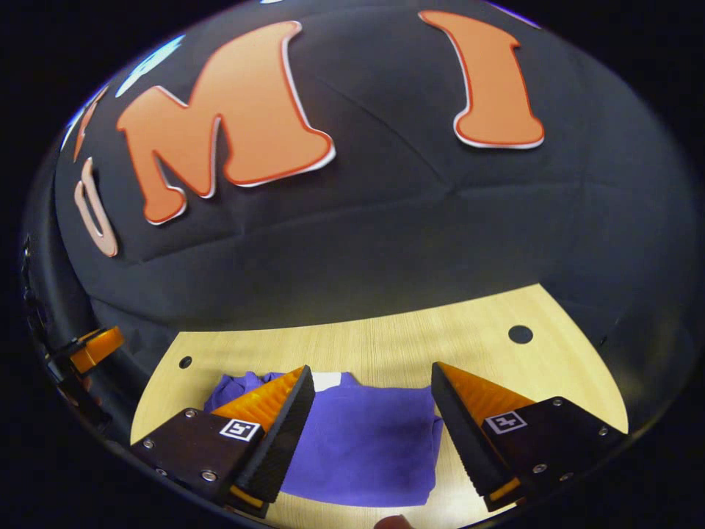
**Question:** As seen in the photo, which lies farther from the camera: point x=295, y=174 or point x=336, y=378?
A: point x=336, y=378 B: point x=295, y=174
**Answer:** A

**Question:** what is distance of point x=516, y=302 to the camera
A: 45 centimetres B: 90 centimetres
**Answer:** A

**Question:** distance from point x=485, y=148 to point x=256, y=148?
A: 30 centimetres B: 15 centimetres C: 62 centimetres
**Answer:** A

**Question:** Using depth, how far is point x=295, y=174 from point x=336, y=378?
A: 75 centimetres B: 38 centimetres
**Answer:** B

**Question:** How far is point x=225, y=398 from me, looking through this camera?
A: 20 centimetres B: 36 centimetres
**Answer:** B

